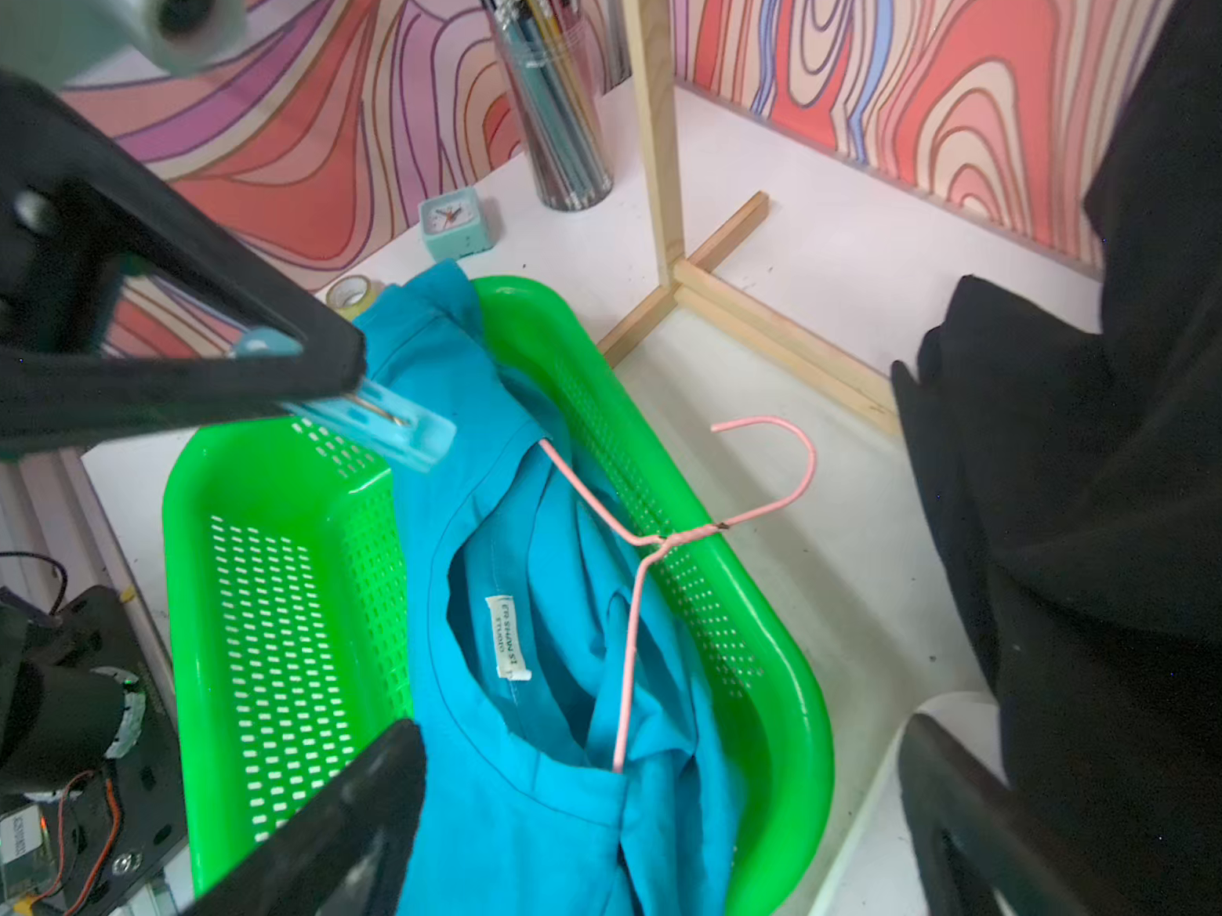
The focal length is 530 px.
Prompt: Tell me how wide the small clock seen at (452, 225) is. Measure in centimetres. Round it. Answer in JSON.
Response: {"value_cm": 6}

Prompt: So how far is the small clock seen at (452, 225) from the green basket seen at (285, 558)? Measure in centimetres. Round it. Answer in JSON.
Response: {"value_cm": 32}

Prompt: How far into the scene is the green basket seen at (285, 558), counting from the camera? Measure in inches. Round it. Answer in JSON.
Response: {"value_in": 14}

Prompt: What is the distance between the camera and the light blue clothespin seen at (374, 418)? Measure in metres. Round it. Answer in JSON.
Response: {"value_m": 0.14}

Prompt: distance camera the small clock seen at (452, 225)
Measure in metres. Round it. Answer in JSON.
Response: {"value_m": 0.52}

